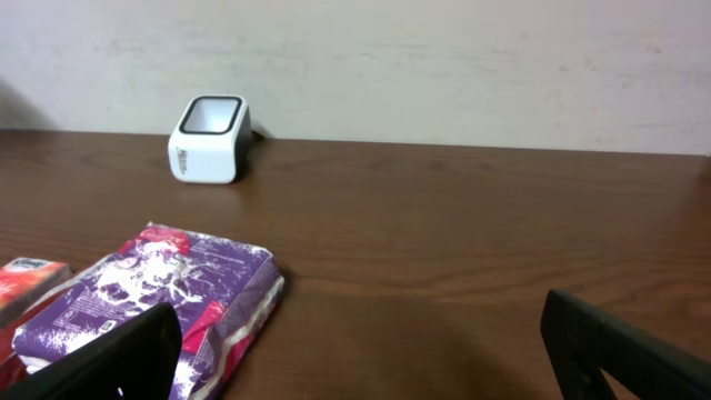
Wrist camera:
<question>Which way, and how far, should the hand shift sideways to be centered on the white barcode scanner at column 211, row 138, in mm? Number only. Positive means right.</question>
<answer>-183</answer>
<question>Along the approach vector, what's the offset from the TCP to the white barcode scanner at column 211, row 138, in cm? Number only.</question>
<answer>37.8</answer>
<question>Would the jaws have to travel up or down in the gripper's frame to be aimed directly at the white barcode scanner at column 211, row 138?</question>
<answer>down</answer>
